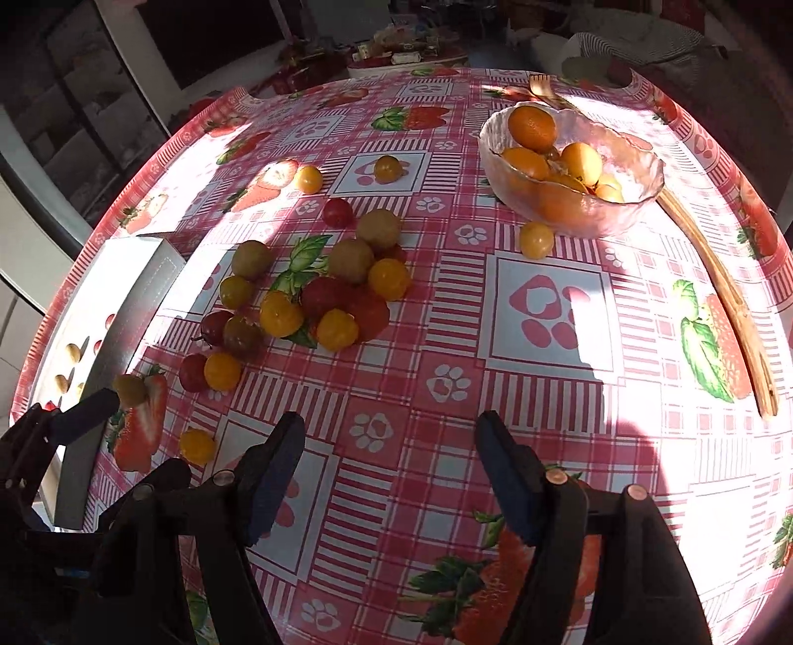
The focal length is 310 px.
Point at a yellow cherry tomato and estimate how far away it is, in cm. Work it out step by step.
Pixel: (389, 278)
Edges: (372, 266), (406, 290)
Apparent size = sqrt((406 - 372)^2 + (290 - 266)^2) = 42 px
Real size ≈ 2.1 cm
Depth = focal length * real size / apparent size = 310 * 2.1 / 42 = 15.5 cm
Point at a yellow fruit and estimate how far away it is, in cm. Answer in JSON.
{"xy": [585, 164], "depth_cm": 14.9}
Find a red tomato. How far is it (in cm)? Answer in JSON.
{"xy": [337, 214], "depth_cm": 18.3}
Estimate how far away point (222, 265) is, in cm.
20.9
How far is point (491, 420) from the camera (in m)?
0.097
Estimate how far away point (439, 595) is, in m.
0.090
